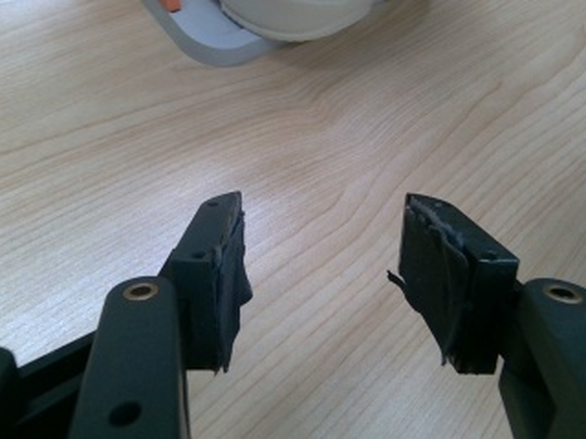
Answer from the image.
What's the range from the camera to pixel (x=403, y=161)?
21.3 cm
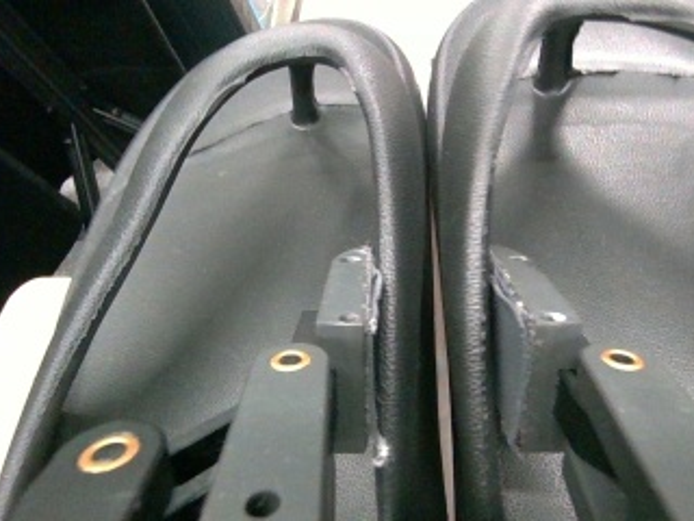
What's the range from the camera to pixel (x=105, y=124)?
122.6 cm
